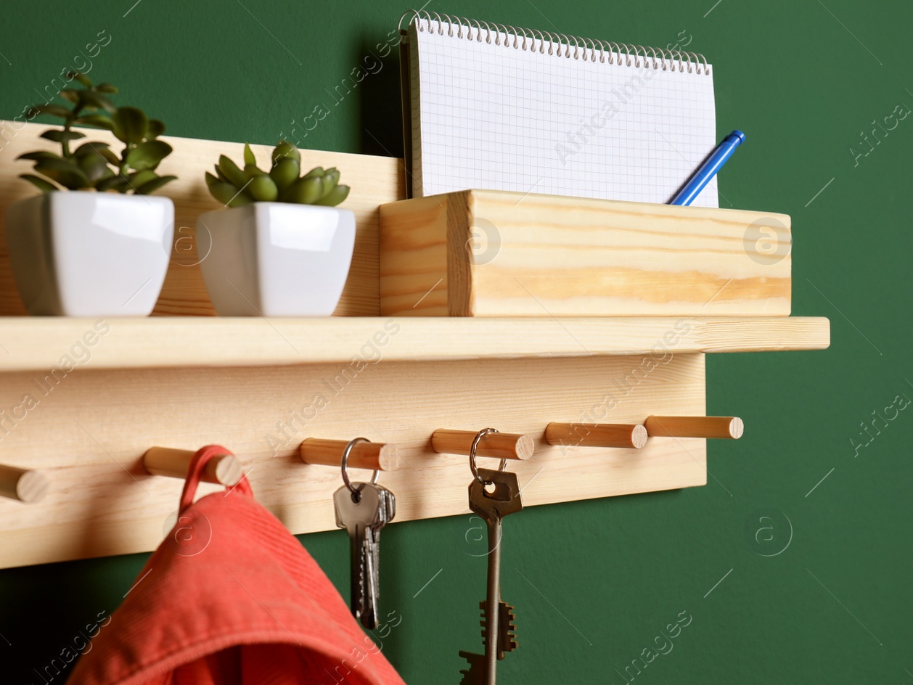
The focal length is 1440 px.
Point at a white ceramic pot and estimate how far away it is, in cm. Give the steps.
Location: (90, 252)
Edge pixels: (10, 253), (170, 251)
Span in the image = √((170 - 10)² + (253 - 251)²) = 160 px
Physical span ≈ 5.5 cm
Distance from the camera = focal length × physical span / span in the image = 1440 × 5.5 / 160 = 49.5 cm
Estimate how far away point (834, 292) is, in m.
0.777
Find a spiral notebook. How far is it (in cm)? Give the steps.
Location: (553, 112)
Edge pixels: (405, 94), (713, 133)
Span in the image = √((713 - 405)² + (133 - 94)²) = 310 px
Physical span ≈ 13.7 cm
Distance from the camera = focal length × physical span / span in the image = 1440 × 13.7 / 310 = 63.6 cm
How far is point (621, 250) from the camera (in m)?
0.611
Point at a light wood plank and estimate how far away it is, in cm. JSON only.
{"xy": [297, 338], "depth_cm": 50.7}
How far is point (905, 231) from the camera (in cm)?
80.4
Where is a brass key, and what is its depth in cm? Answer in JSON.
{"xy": [501, 623], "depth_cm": 62.9}
